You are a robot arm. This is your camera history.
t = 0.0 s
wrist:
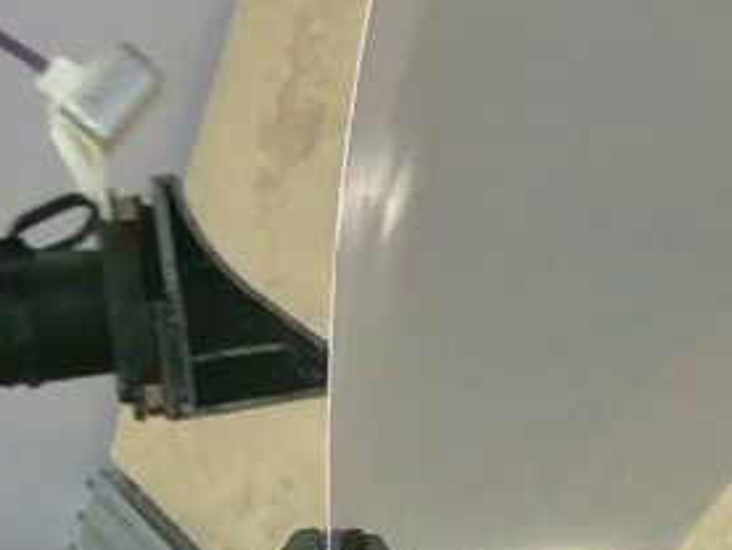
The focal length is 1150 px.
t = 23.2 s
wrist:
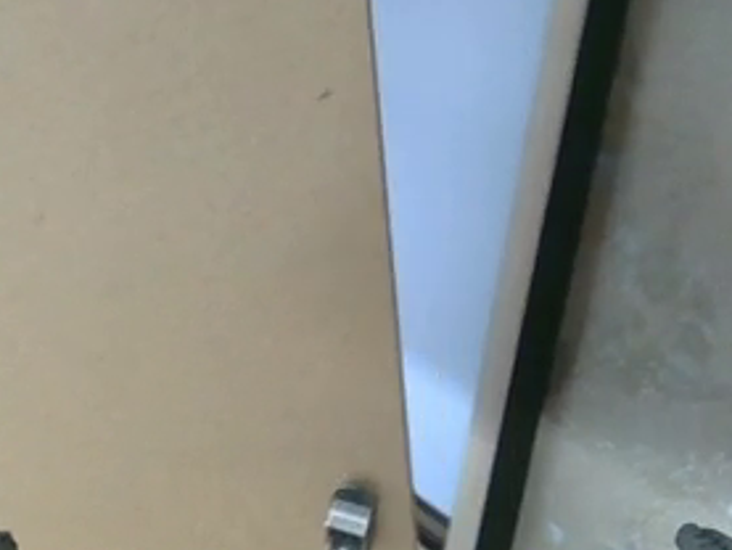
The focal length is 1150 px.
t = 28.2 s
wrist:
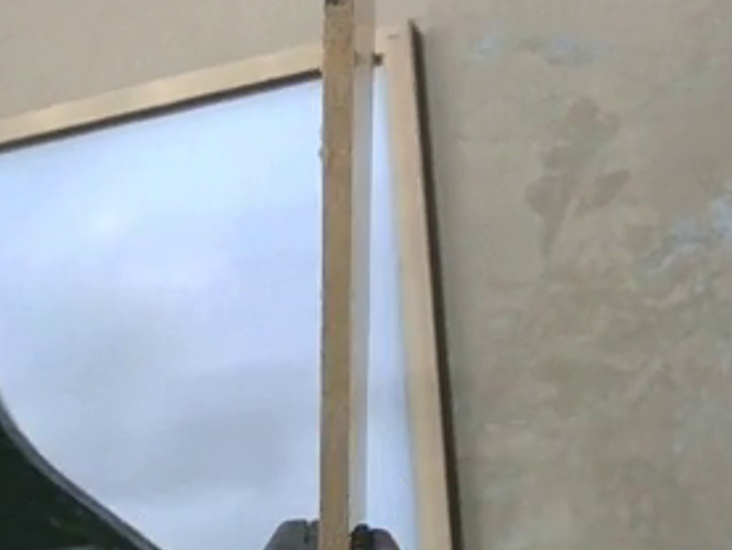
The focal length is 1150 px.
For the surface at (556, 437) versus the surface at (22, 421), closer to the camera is the surface at (556, 437).
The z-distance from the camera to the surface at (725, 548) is 48 cm.
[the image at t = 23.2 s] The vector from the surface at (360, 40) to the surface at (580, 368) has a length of 24 cm.
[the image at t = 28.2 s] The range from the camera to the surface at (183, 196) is 61 cm.
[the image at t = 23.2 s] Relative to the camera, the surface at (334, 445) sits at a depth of 20 cm.
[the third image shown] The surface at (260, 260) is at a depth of 58 cm.
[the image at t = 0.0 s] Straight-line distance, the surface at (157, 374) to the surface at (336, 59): 36 cm.
